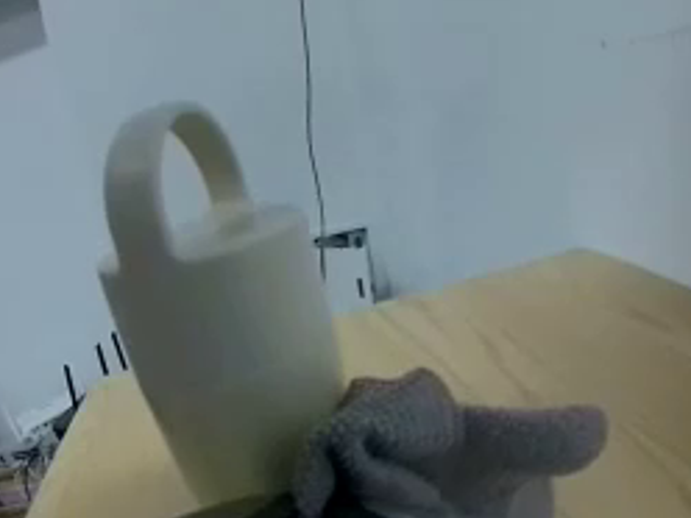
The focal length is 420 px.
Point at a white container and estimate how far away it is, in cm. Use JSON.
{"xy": [218, 307], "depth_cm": 9.2}
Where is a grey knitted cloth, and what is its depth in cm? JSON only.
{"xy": [399, 441], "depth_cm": 8.5}
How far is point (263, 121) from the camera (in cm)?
93.1
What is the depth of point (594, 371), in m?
0.274
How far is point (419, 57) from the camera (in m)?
0.746
